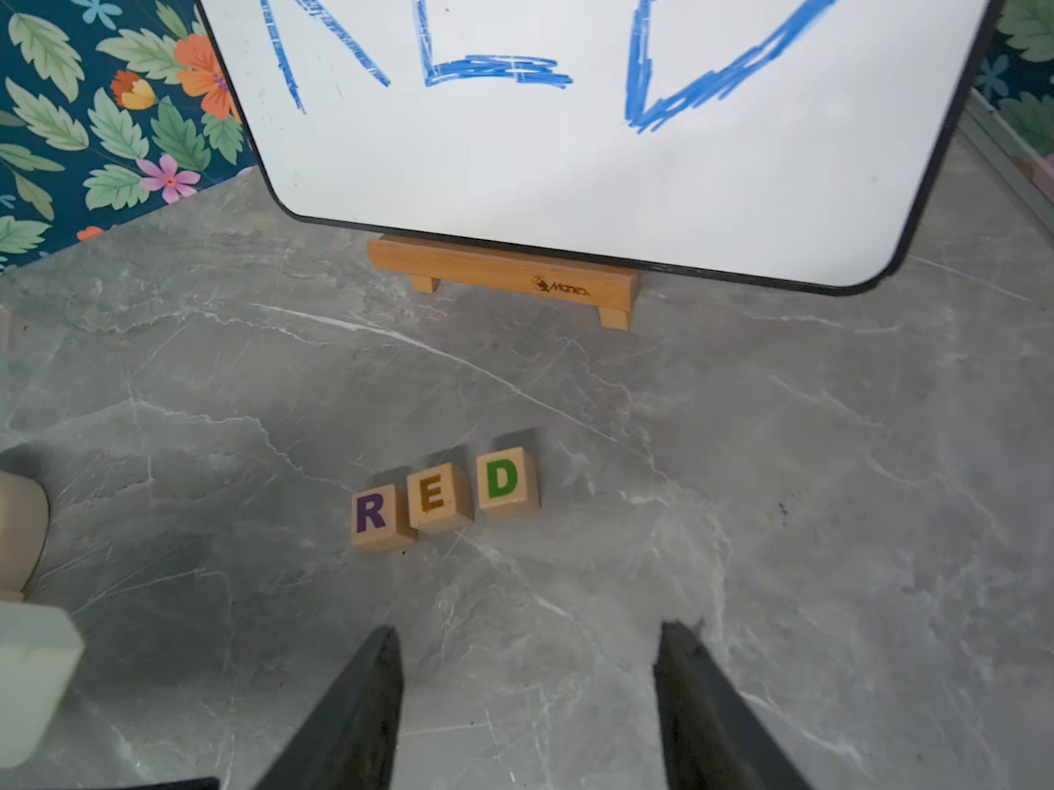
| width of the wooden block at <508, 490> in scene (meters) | 0.036 |
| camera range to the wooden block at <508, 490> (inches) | 11.6 |
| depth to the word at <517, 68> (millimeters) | 266 |
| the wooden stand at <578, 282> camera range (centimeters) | 30.6 |
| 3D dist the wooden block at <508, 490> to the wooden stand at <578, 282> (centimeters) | 12.2 |
